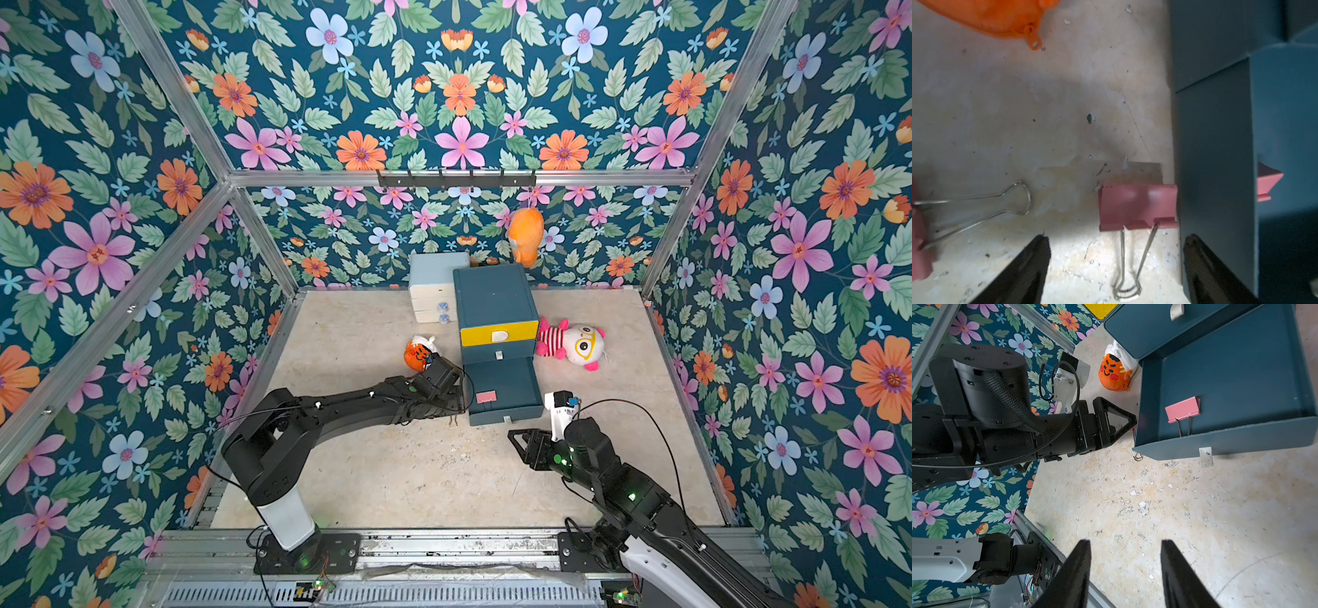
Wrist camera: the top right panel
Operator question: how far should I jog the arm left/right and up/down to center on the open drawer seen at (x=1214, y=149), in inches? Number only. Positive means right and down.
Answer: 2.1, -1.4
How much more must the gripper move forward for its fingers to be level with the open drawer seen at (x=1214, y=149), in inches? Number only.
Answer: 1.1
Estimate how far the pink binder clip seen at (x=1138, y=207) sits to the left or right of the gripper tips. Report lengths in inches. Number only. Count right as positive.
Answer: 0.4
how far ahead of the gripper tips is the pink binder clip seen at (x=1138, y=207) along its axis
Report lengths in inches. Number only.
Answer: 0.9
